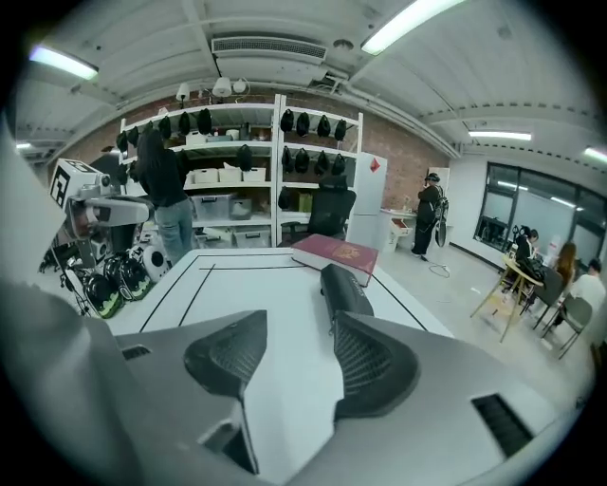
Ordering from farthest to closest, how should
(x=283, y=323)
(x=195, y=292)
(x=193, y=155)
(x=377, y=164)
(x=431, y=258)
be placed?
(x=431, y=258)
(x=377, y=164)
(x=193, y=155)
(x=195, y=292)
(x=283, y=323)

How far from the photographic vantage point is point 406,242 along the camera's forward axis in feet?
8.416

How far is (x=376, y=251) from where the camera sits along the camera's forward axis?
40.2 cm

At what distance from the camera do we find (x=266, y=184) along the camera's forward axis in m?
1.458

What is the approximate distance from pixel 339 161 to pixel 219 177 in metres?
1.340

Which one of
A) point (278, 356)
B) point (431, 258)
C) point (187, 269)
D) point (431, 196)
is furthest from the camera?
point (431, 258)

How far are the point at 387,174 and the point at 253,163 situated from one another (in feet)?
7.979

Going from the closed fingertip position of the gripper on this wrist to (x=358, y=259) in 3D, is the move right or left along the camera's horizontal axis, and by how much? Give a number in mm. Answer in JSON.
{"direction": "right", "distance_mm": 148}

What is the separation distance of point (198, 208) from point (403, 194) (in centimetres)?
363.8

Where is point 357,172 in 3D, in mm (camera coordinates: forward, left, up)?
(1612, -667, 850)

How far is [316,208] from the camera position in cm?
156.7

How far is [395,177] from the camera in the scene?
2487 mm

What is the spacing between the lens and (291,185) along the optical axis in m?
1.513

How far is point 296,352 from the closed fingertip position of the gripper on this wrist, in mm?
124

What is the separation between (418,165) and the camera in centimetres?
250.7

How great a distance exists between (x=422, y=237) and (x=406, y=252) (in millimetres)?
424

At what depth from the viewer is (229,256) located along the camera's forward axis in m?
0.410

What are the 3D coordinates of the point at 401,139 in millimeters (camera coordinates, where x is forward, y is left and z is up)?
(2208, -2006, 2077)

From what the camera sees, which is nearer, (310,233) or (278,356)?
(278,356)

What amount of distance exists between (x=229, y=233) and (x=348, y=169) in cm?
164.9

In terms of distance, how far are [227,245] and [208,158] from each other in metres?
1.250

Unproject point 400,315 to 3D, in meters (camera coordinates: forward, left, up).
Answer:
(0.230, -0.191, -0.146)

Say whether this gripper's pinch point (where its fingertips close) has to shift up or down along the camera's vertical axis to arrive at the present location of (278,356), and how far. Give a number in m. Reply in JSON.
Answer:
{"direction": "down", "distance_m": 0.107}

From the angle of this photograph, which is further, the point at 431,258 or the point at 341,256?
the point at 431,258

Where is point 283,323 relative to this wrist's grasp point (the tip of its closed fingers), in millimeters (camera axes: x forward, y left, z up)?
(113, 26, -84)

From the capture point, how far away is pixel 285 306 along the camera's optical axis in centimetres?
25.6

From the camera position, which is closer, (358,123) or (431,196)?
(358,123)
